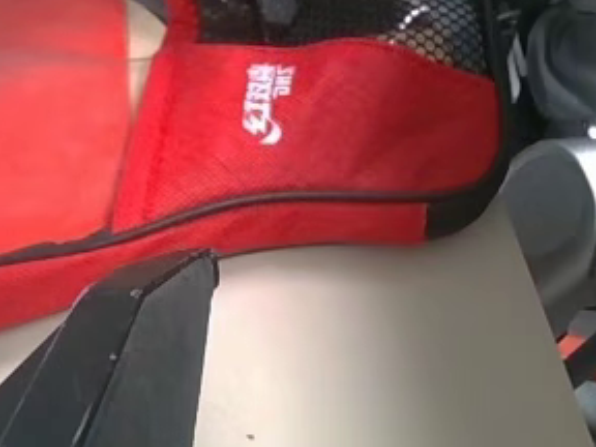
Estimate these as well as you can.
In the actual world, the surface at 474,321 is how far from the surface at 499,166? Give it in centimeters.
4.9 centimetres
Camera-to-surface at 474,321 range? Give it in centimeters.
24.6 centimetres
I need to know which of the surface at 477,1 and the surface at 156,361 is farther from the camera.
the surface at 477,1
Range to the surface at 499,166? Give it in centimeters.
25.0 centimetres
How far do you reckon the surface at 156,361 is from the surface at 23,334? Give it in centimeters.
17.0 centimetres
